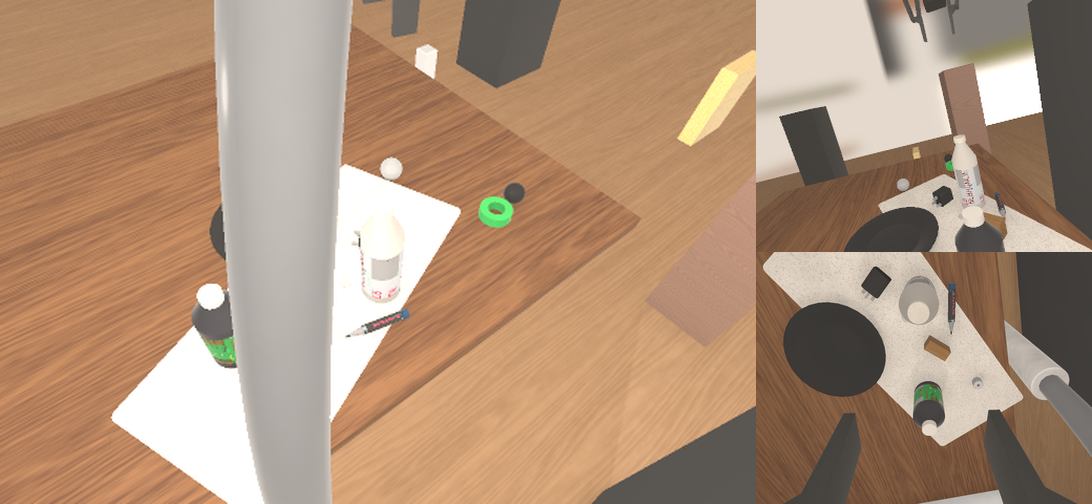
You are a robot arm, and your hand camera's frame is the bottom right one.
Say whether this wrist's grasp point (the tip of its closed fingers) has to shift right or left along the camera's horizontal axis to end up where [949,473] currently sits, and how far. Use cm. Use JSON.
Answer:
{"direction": "right", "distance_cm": 7.7}

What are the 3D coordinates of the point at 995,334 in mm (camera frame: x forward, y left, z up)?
(542, -160, 96)

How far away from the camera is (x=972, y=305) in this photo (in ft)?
1.681

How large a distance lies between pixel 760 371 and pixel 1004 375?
23.12 inches

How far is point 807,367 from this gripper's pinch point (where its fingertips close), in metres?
0.524

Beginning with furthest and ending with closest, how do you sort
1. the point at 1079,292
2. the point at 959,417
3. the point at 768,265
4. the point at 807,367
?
the point at 1079,292
the point at 959,417
the point at 807,367
the point at 768,265

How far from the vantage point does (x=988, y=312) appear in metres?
0.520

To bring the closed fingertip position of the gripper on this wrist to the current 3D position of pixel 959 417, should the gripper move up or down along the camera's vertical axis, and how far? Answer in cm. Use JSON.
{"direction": "down", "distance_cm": 8.0}

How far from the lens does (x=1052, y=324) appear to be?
1.085 meters

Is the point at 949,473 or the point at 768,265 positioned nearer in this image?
the point at 768,265

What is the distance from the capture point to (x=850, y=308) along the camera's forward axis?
19.45 inches

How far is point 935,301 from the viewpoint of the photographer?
0.368 meters

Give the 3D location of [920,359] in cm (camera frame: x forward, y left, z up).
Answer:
(56.8, 0.8, 4.3)

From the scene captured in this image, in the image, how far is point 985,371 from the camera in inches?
22.96

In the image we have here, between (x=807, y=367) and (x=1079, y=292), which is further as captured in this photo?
(x=1079, y=292)

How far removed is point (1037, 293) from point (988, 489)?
0.910 m

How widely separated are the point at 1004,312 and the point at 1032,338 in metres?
0.223

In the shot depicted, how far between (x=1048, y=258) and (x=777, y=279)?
3.205ft

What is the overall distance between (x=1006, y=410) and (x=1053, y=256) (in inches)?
27.17

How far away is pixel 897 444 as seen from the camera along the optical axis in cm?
68.7

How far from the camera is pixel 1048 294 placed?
104.8cm

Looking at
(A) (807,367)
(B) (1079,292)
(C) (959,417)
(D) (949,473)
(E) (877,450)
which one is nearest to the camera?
(A) (807,367)

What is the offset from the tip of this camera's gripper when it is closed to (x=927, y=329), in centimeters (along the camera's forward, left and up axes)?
(41.9, -0.8, 13.1)

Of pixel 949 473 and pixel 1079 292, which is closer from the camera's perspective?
pixel 949 473

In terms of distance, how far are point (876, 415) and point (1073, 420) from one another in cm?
44.2

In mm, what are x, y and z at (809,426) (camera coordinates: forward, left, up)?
(657, 311, -132)

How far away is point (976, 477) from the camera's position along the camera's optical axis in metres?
0.749
